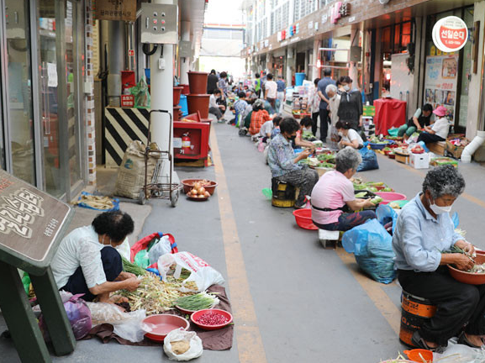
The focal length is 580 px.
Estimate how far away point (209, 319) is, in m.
4.590
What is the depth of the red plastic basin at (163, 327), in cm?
445.7
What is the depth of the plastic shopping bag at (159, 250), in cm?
558.6
